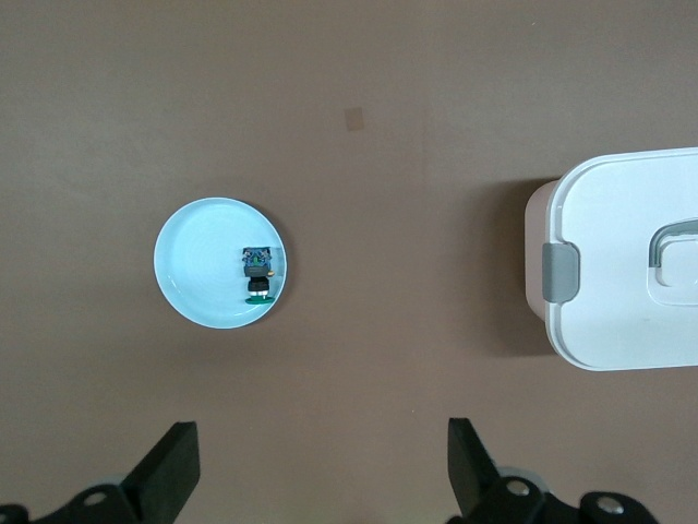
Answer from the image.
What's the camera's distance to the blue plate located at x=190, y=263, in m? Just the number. 0.601
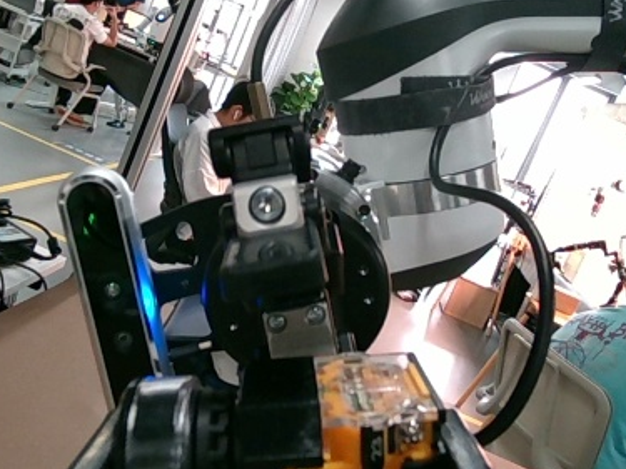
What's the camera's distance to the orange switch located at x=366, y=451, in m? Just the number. 0.130
